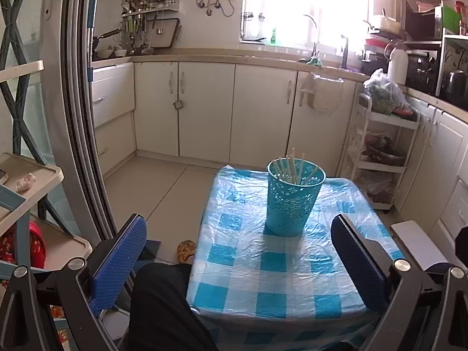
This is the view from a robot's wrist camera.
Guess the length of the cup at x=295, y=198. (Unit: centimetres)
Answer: About 19.1 cm.
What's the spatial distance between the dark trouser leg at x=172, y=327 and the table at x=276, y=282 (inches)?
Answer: Looks like 8.6 in.
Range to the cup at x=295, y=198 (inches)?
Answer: Its depth is about 18.2 in.
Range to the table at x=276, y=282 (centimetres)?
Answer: Approximately 39.4 cm.
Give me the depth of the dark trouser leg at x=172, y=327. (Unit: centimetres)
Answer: Close to 27.2 cm.
